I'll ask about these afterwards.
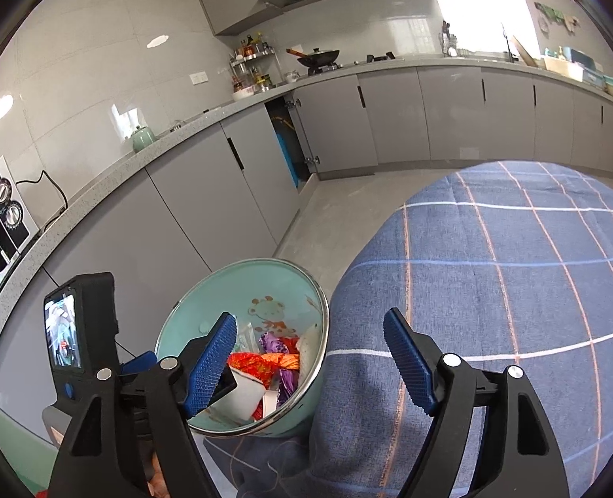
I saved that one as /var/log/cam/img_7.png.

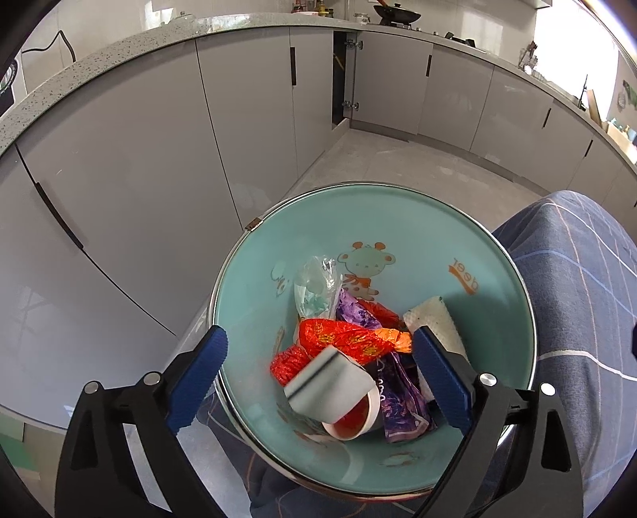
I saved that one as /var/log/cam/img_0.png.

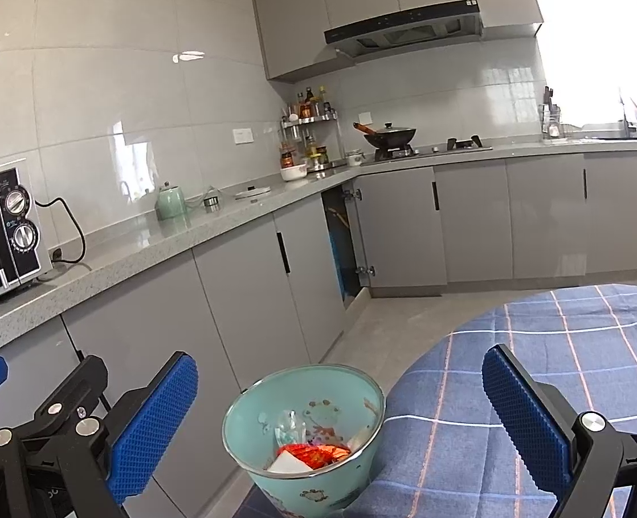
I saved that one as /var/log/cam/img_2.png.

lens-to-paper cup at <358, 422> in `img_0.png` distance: 18.2 centimeters.
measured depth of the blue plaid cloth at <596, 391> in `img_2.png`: 29.1 centimeters.
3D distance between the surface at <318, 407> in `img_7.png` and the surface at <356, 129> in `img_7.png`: 163.8 centimeters.
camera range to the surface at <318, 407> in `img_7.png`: 14.0 centimeters.
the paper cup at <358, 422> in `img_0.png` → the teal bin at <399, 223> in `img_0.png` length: 18.6 centimeters.
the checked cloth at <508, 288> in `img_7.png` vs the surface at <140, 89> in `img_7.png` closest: The checked cloth at <508, 288> in `img_7.png`.
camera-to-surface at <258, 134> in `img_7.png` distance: 105.7 centimeters.
